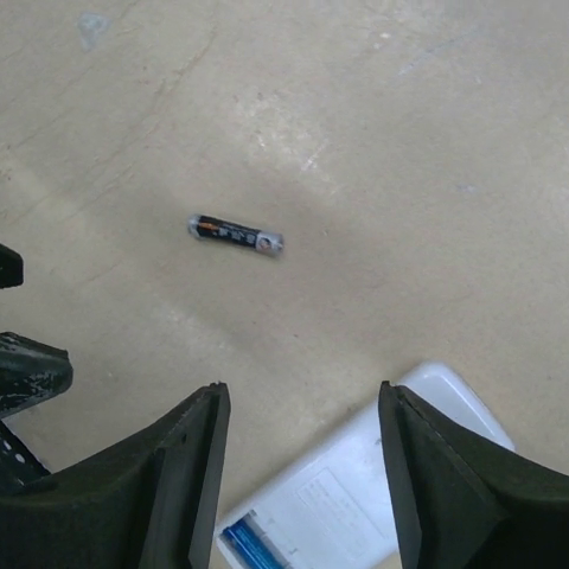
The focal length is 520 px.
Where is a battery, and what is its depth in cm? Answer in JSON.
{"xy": [208, 228], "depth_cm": 22.7}
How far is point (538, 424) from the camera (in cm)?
21.5
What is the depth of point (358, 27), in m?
0.219
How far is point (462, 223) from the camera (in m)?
0.216
